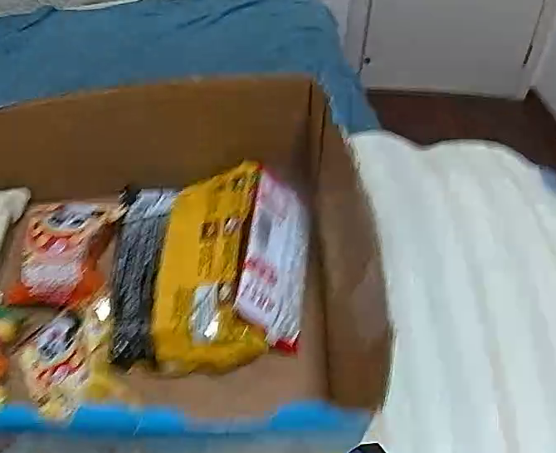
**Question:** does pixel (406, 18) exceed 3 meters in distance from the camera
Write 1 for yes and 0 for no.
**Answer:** 0

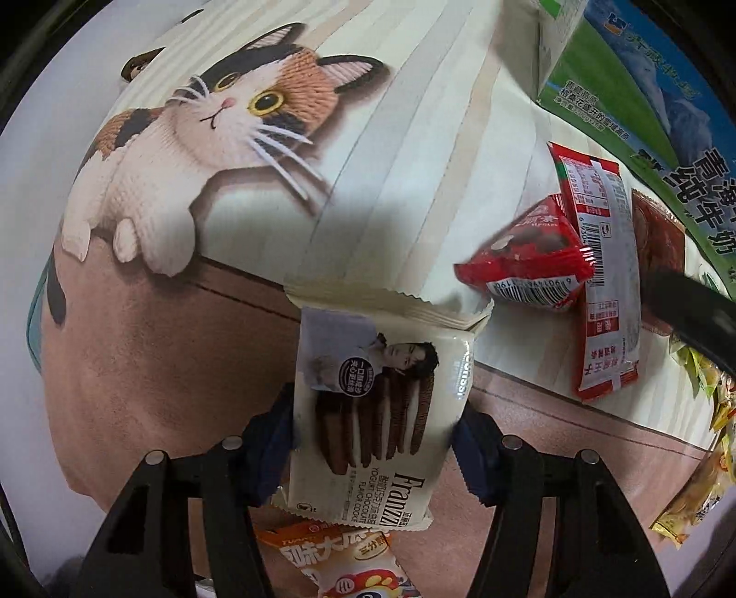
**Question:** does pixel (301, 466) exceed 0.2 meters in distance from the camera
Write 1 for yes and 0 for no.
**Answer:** 0

